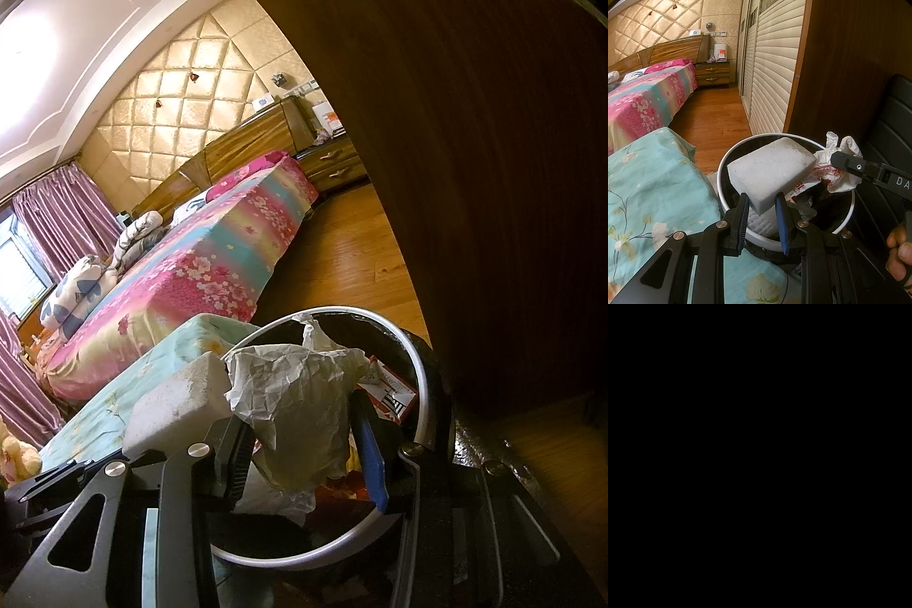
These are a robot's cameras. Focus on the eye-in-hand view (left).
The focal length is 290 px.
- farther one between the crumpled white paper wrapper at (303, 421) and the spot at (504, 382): spot at (504, 382)
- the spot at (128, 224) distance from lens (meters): 2.672
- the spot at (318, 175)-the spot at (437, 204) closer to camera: spot at (437, 204)
